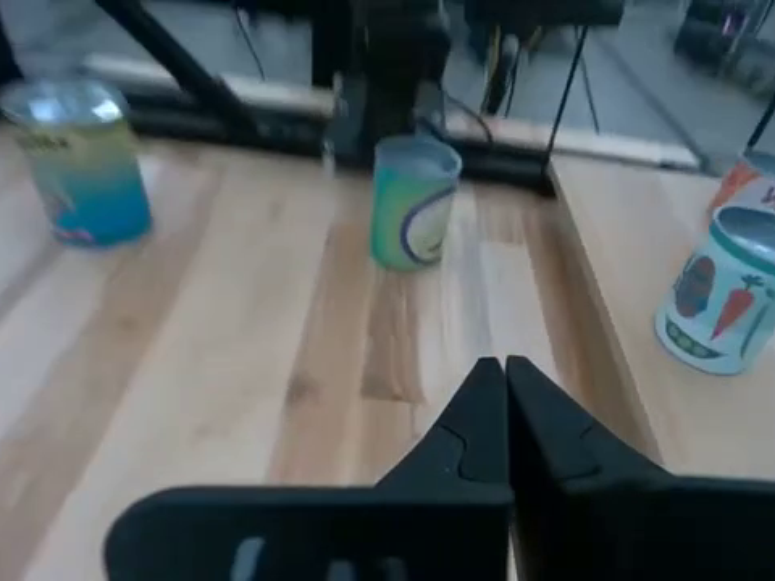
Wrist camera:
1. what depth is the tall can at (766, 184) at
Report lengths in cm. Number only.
43.0
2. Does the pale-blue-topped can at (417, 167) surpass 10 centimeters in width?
No
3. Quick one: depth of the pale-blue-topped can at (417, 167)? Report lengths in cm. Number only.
38.0
